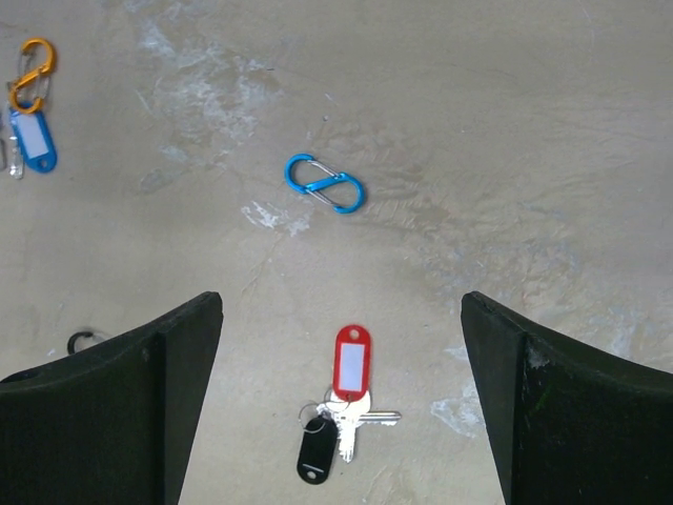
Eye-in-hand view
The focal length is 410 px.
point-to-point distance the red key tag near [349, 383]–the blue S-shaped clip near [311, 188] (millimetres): 123
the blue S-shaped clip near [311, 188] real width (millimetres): 19
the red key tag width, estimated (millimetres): 22
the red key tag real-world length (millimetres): 48
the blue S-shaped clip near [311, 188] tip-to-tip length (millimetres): 53
